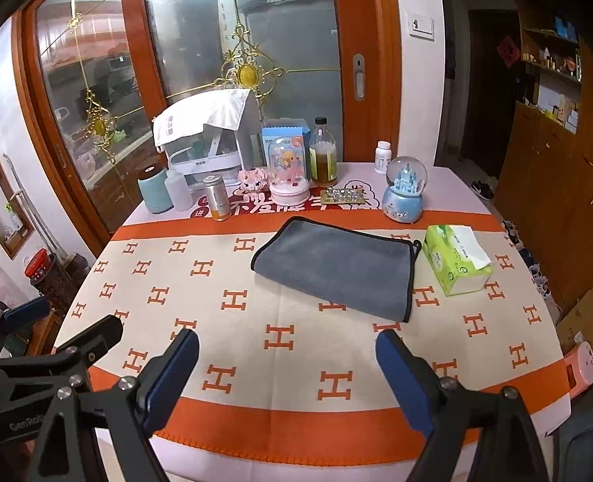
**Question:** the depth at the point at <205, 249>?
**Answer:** Approximately 546 millimeters

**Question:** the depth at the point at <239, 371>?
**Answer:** Approximately 329 millimeters

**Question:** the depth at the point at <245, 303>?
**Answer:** Approximately 425 millimeters

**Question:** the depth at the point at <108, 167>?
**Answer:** Approximately 909 millimeters

